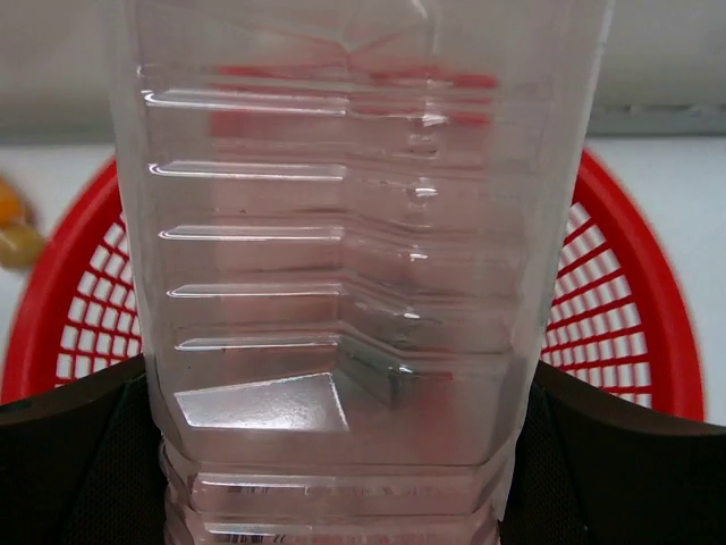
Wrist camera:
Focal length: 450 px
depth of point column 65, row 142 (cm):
43.5
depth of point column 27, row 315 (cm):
17.0
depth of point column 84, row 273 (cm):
18.6
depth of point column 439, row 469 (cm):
10.4
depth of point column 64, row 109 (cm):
41.8
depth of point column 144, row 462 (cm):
9.9
